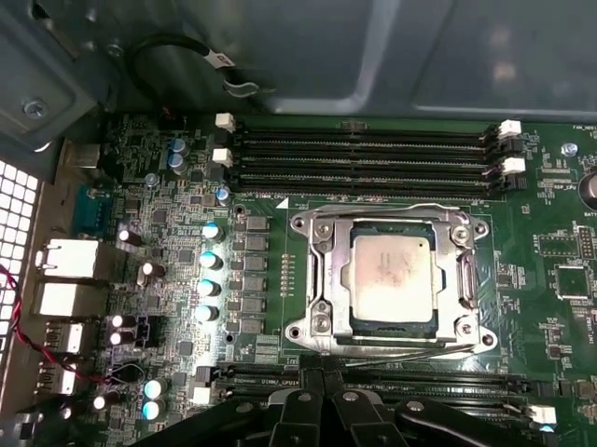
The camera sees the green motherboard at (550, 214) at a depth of 19 cm.
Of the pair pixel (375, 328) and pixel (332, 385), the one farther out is pixel (375, 328).
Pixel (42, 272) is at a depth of 16 cm.
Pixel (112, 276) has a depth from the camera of 18 cm.
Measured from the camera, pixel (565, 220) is 19 cm away.
